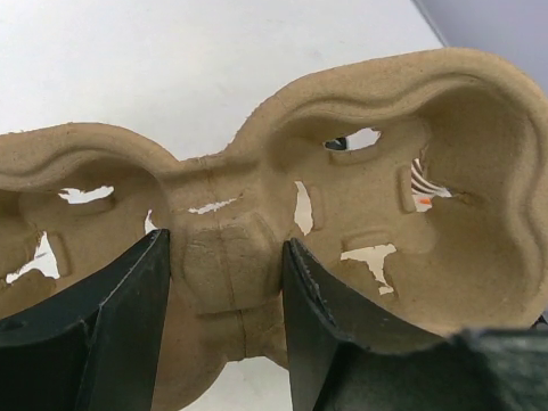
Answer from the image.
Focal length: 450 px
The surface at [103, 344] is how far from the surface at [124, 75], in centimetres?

57.3 centimetres or so.

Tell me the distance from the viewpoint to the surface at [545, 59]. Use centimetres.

Its depth is about 72.3 centimetres.

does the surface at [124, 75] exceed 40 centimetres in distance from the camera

yes

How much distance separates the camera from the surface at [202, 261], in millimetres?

I'd say 136 millimetres.

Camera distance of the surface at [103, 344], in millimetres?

It's 74 millimetres away.

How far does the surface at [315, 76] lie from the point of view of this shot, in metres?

The surface at [315, 76] sits about 0.129 metres away.

